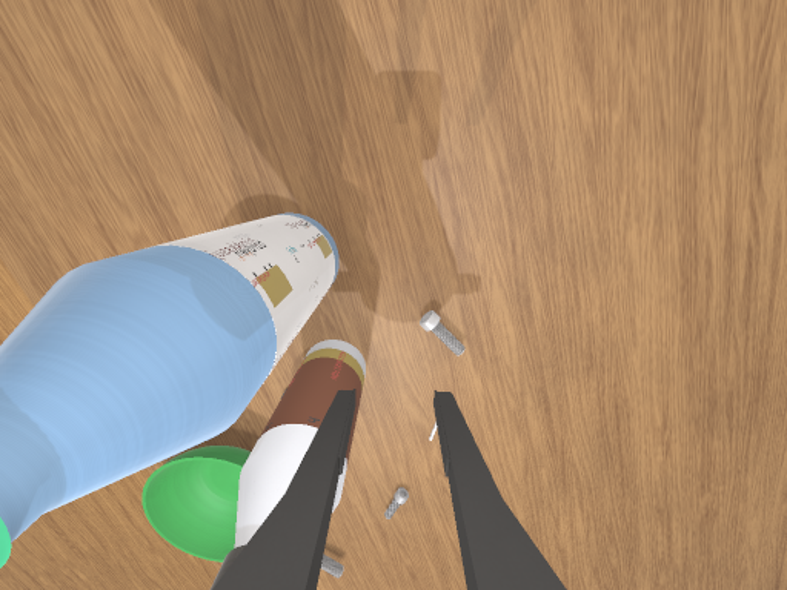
Would the hand remain short of the bolt at 398,498 following a 6 centimetres forward move along its axis?
1. Yes
2. No
1
How much does the wrist need to advance for the fingertips to be even with the bolt at 441,331?
1. 4 centimetres
2. 2 centimetres
3. 7 centimetres
4. 12 centimetres
4
Please give the three-axis offset from the jaws to the bottle at 294,435.
1. left by 5 centimetres, then down by 4 centimetres, then forward by 3 centimetres
2. right by 5 centimetres, then up by 4 centimetres, then forward by 3 centimetres
3. left by 5 centimetres, then up by 4 centimetres, then forward by 3 centimetres
4. right by 5 centimetres, then down by 4 centimetres, then forward by 3 centimetres
1
